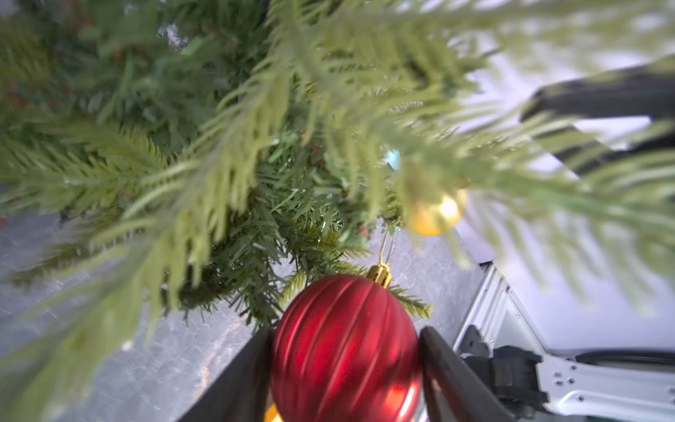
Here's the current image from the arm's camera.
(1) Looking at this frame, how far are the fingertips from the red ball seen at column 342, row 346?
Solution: 0.025m
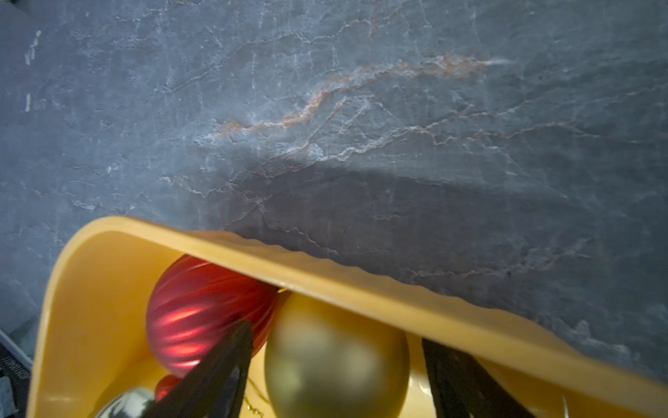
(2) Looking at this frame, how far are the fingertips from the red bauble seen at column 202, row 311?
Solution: 0.055m
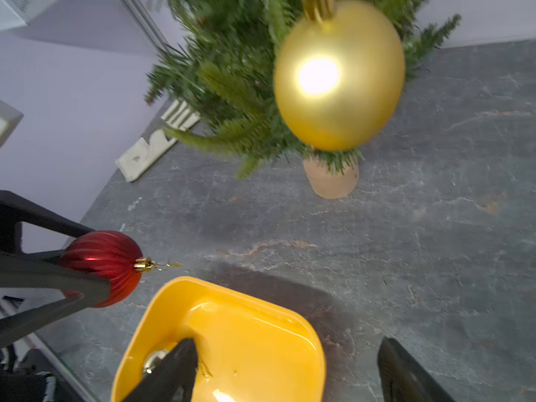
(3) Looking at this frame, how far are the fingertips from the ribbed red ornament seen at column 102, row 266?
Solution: 0.154m
